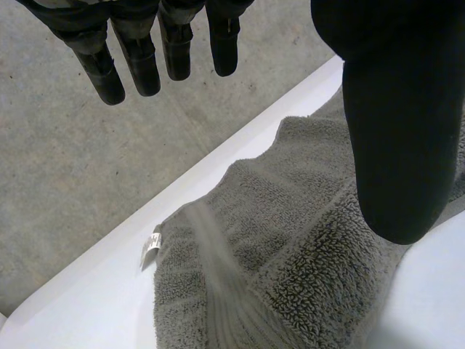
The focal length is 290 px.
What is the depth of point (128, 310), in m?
0.33
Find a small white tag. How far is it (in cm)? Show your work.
Pixel: (151, 246)
Endpoints: (140, 268), (159, 232)
Size in the image = sqrt((159 - 140)^2 + (268 - 232)^2) = 41 px
True size ≈ 5.5 cm
Depth = focal length * true size / size in the image = 290 * 5.5 / 41 = 38.9 cm
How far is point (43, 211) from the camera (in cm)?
61.3
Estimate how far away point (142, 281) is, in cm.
36.9
